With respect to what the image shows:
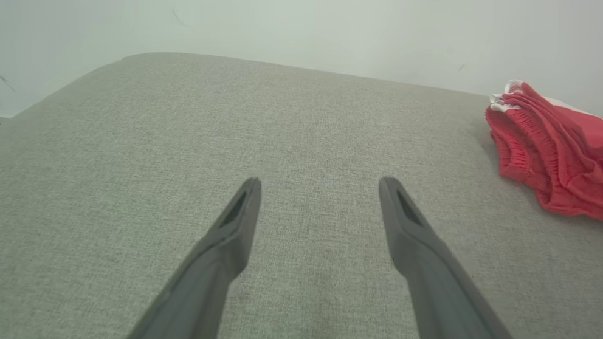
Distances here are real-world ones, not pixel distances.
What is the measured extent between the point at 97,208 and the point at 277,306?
0.146 m

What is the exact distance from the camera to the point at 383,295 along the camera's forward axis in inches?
6.89

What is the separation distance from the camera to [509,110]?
0.885ft

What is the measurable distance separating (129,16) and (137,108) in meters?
0.443

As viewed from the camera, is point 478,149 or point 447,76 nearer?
point 478,149

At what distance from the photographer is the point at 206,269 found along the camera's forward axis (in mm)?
72

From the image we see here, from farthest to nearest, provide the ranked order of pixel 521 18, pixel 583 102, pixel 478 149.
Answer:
pixel 583 102 > pixel 521 18 > pixel 478 149

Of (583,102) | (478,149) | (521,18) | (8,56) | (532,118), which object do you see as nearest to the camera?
(532,118)

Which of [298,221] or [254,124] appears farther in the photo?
[254,124]

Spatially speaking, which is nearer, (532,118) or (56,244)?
(56,244)

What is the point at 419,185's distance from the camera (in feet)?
0.796

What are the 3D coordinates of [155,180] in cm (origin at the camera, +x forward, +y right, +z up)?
(23.2, -11.3, -0.9)

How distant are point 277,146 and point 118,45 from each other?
602 millimetres

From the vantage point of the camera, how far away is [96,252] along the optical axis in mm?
186

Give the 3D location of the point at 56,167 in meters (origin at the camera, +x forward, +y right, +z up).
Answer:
(0.240, -0.197, 0.002)

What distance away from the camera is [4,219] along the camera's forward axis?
200mm

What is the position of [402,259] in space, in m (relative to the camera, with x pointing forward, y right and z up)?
(0.081, 0.029, -0.026)

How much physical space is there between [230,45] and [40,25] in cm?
42.6

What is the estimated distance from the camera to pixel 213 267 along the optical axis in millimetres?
74

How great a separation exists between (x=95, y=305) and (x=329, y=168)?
0.597 feet

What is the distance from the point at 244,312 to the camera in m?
0.165

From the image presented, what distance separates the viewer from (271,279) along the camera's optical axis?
179mm

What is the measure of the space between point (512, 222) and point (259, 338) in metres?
0.207
